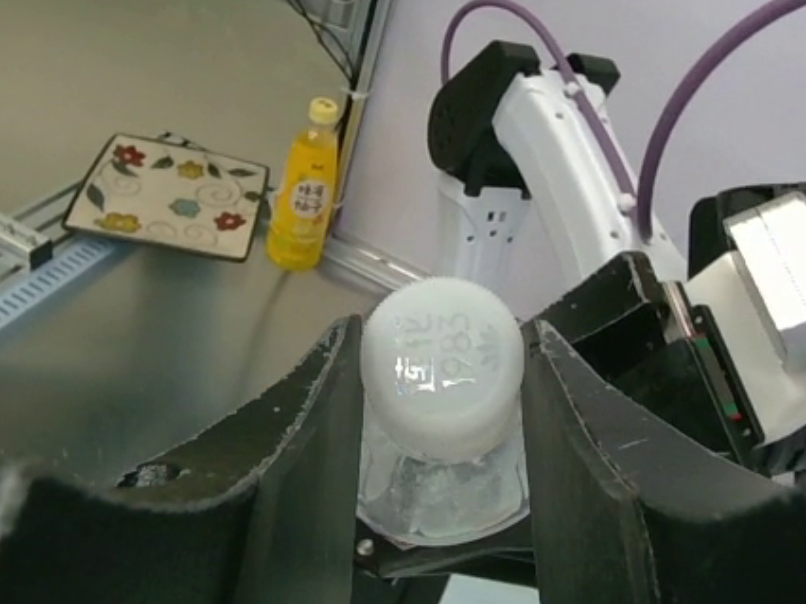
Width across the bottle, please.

5.9cm

